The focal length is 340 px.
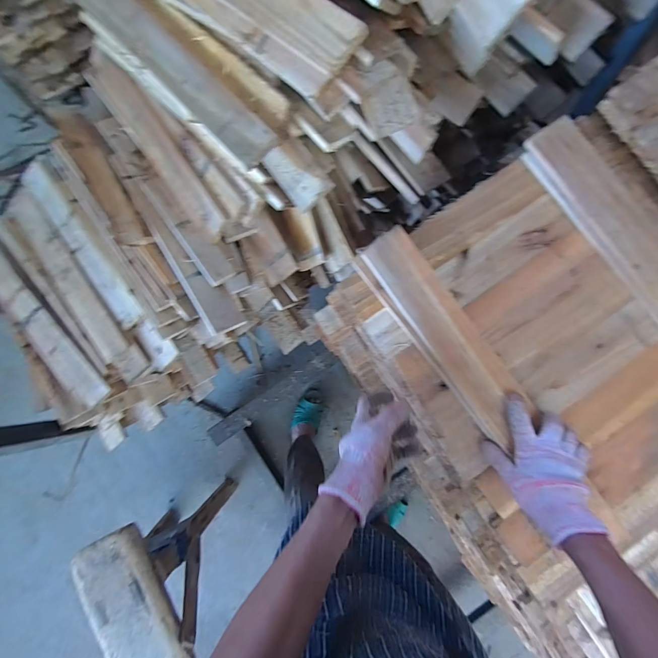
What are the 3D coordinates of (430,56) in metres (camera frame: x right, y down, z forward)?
(0.184, -0.496, 0.626)

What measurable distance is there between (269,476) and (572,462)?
0.901 meters

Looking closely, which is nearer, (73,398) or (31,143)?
(73,398)

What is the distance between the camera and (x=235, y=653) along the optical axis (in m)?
0.291

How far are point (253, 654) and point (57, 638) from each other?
144.8 cm

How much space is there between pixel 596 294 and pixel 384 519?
0.925 m

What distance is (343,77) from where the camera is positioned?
51.1cm

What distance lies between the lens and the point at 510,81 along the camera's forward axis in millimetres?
732

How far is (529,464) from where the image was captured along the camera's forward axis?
1.513ft

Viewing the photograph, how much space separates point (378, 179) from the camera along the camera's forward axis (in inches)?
30.67

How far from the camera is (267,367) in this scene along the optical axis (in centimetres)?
124.0

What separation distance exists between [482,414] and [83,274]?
944mm

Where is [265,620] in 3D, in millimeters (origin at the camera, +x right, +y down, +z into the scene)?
(-56, 260, 306)

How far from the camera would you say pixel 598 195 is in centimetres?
53.3

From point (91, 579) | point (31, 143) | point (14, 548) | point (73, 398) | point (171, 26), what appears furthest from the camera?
point (31, 143)

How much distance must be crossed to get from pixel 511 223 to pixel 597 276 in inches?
6.13

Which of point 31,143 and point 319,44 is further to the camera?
point 31,143

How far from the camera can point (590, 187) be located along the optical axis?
20.99 inches

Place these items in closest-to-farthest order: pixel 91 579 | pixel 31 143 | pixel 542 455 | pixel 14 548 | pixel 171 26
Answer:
pixel 542 455 < pixel 171 26 < pixel 91 579 < pixel 14 548 < pixel 31 143

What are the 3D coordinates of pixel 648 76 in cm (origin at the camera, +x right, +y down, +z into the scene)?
(45.7, -36.1, 49.2)

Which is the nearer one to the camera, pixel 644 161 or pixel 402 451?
pixel 402 451

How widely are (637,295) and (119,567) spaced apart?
3.601 ft

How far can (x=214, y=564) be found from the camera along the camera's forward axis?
1131 mm
